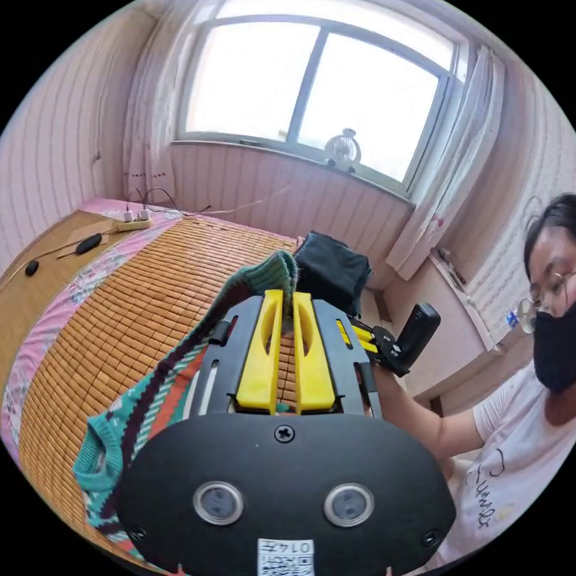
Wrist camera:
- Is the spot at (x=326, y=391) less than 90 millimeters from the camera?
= Yes
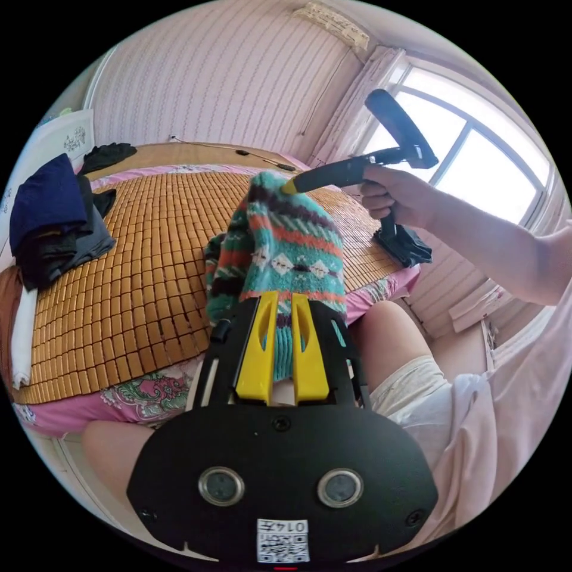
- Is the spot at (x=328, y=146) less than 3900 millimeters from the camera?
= Yes
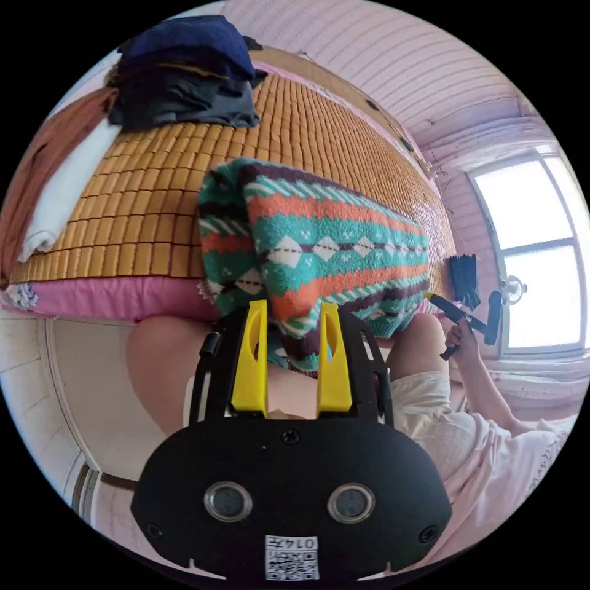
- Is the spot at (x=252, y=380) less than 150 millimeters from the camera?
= Yes
